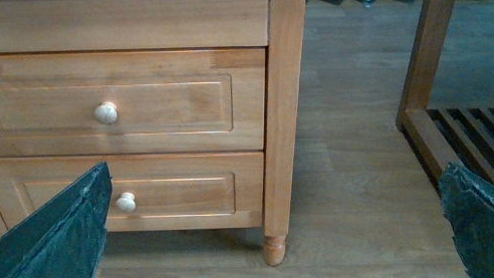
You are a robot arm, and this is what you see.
Moving straight along its axis, the tool tip reaches the level of the round knob at (106, 114) after 30 cm.
Relative to the end effector, the round knob at (106, 114) falls on the left.
